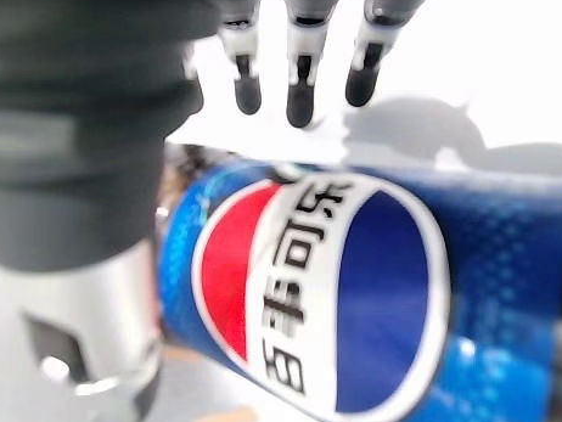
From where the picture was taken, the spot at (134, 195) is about 7.4 cm away.
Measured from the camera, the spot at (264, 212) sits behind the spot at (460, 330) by 2.0 cm.
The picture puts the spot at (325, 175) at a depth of 8.7 cm.
